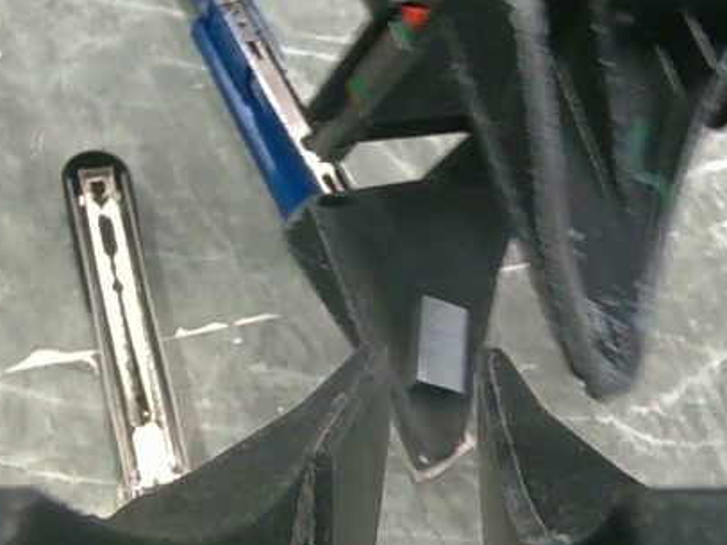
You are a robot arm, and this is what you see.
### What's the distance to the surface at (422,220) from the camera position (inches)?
around 8.6in

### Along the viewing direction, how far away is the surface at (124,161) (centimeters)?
around 38.0cm

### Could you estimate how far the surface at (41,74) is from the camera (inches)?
around 15.1in

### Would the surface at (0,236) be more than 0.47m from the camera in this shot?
no

